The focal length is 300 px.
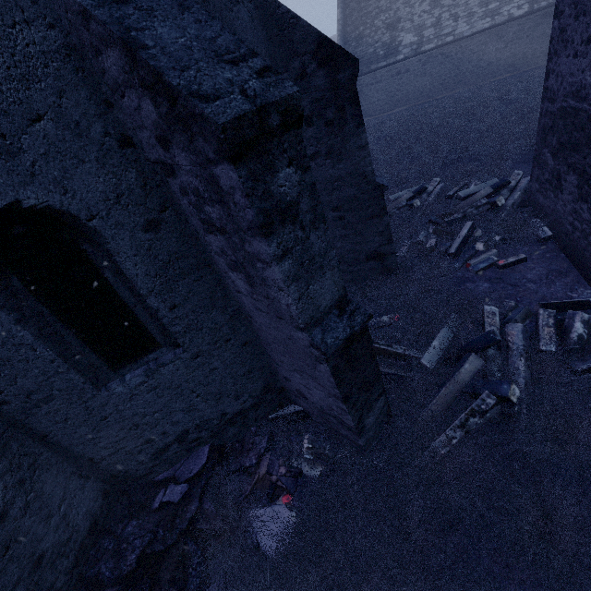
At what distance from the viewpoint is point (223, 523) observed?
349 centimetres

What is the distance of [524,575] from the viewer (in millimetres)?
2652

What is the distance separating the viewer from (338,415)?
11.2 ft

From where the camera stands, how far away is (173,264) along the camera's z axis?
2891 mm

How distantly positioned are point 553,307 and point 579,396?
165cm

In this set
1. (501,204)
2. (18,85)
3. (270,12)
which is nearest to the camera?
(18,85)

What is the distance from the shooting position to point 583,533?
2.56m

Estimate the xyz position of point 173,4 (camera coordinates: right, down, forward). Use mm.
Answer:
(-794, -1891, 1918)

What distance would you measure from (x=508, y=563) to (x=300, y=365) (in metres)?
2.69

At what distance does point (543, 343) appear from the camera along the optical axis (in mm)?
4012

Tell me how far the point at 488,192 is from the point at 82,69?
8.06 meters

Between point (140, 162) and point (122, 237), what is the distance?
2.20 ft

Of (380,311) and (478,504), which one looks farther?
(380,311)

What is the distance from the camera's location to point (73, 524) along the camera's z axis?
10.6 feet

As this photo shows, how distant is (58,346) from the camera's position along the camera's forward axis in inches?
116

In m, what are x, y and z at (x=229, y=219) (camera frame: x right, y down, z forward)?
(-0.50, -0.58, 2.24)

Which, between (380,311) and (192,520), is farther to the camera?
(380,311)

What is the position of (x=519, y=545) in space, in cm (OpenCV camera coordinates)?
(218, 243, 288)

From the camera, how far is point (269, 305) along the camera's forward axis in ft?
8.98

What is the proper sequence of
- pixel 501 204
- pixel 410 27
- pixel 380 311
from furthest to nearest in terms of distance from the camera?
pixel 410 27
pixel 501 204
pixel 380 311

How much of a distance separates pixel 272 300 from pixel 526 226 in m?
6.47

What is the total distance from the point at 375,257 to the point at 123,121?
476 cm

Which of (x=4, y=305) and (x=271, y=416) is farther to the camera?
(x=271, y=416)
